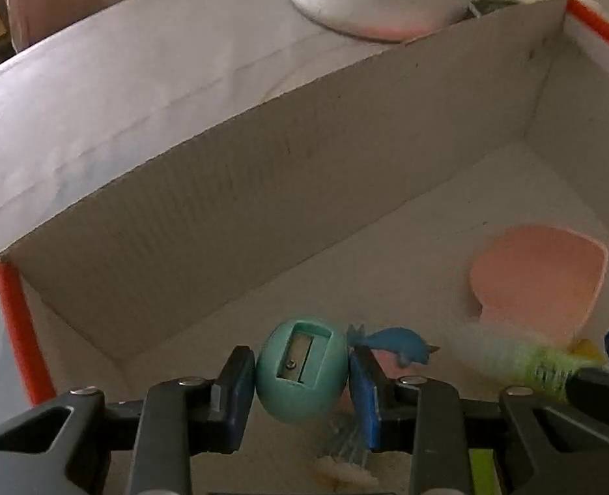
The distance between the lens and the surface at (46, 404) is 8.6 centimetres.
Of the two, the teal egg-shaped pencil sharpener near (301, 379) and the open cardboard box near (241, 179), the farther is the open cardboard box.
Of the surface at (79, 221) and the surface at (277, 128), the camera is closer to the surface at (79, 221).
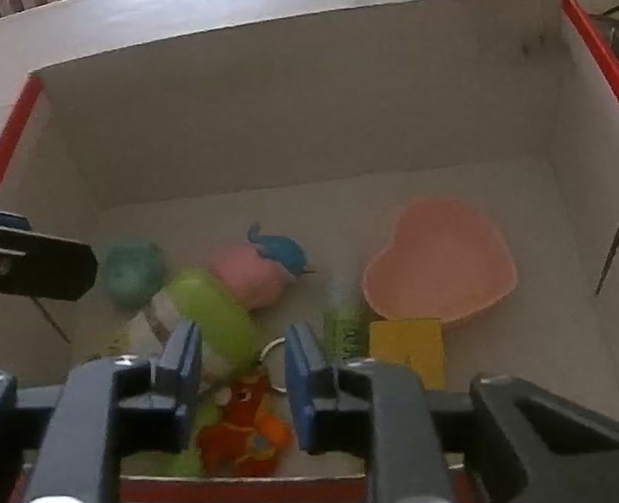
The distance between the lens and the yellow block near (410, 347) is 24.4 centimetres.
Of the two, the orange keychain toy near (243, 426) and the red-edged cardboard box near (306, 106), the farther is the red-edged cardboard box.
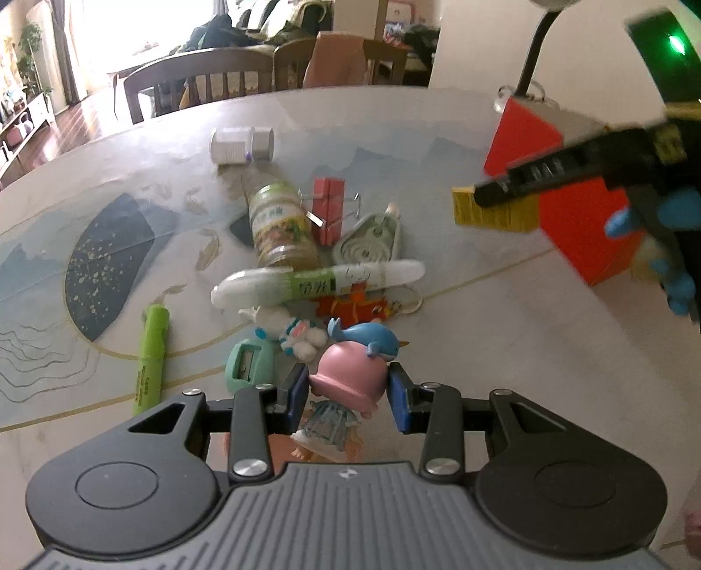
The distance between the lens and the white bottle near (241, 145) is 30.7 centimetres.
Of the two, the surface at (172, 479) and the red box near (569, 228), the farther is the red box near (569, 228).
